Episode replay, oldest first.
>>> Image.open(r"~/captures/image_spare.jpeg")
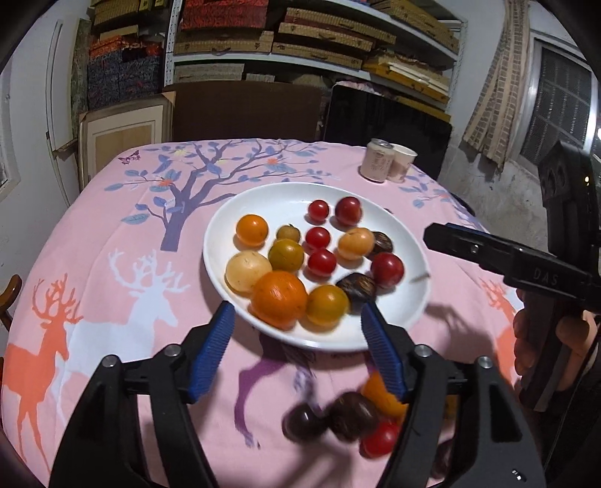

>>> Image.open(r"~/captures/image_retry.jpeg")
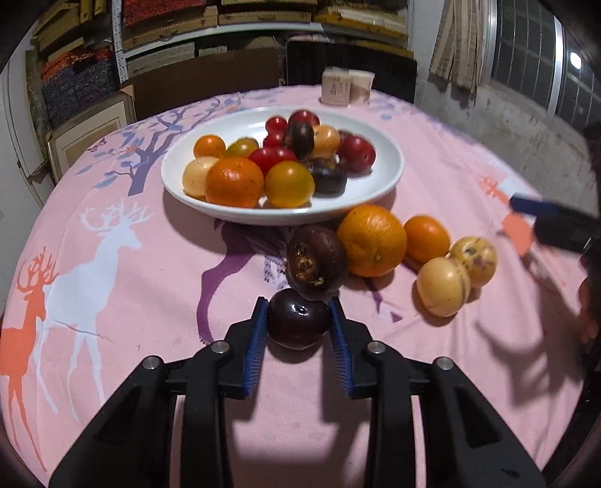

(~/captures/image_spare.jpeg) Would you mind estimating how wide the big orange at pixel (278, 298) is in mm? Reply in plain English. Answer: It's about 45 mm across.
